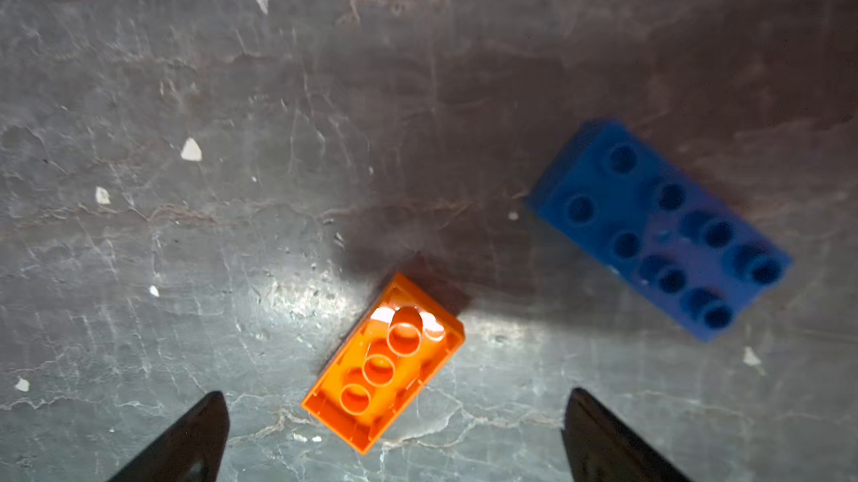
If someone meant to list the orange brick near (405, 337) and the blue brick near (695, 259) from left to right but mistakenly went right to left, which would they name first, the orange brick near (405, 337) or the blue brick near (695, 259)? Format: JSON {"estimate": "the blue brick"}
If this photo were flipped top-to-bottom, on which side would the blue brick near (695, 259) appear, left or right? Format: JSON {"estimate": "right"}
